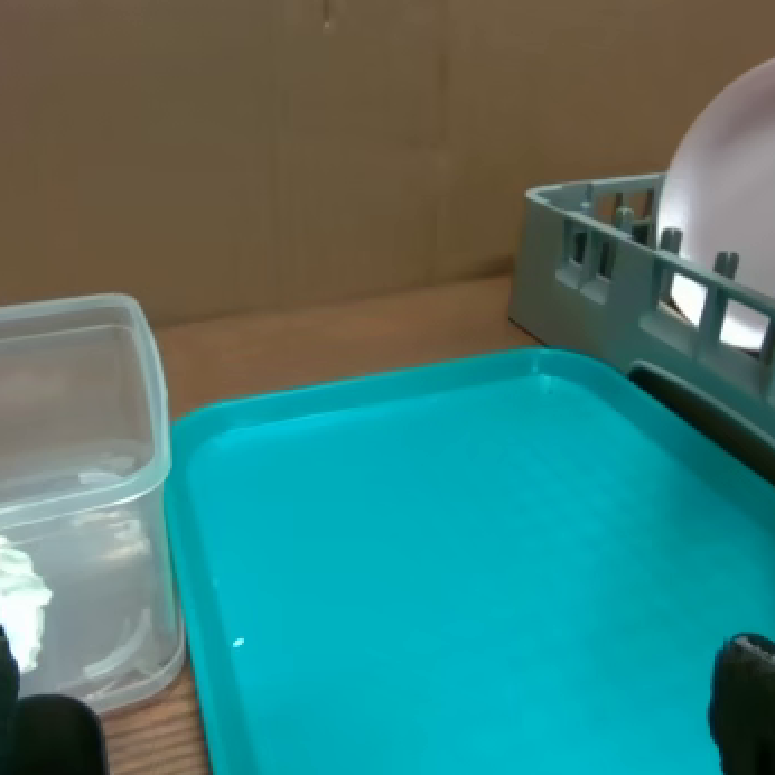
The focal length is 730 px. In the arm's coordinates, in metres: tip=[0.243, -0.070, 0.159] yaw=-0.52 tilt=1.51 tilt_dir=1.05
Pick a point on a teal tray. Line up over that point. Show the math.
Teal tray: at (547, 558)
Spot straight below the gripper: below the picture
Offset right in the picture: about 0.088 m
Offset up in the picture: about 0.206 m
Picture right, in the arm's axes = (cos(yaw), sin(yaw)) = (cos(-0.52), sin(-0.52)) = (0.868, -0.497)
Picture up, in the arm's axes = (-sin(yaw), cos(yaw)) = (0.497, 0.868)
Move = offset right * picture right + offset up * picture up = 0.088 * (0.868, -0.497) + 0.206 * (0.497, 0.868) = (0.179, 0.135) m
New position = tip + move = (0.243, -0.070) + (0.179, 0.135) = (0.422, 0.065) m
Distance to move = sqrt(0.179^2 + 0.135^2) = 0.224 m
Lined up before the move (within 0.02 m)? 0.224 >= 0.02, so no
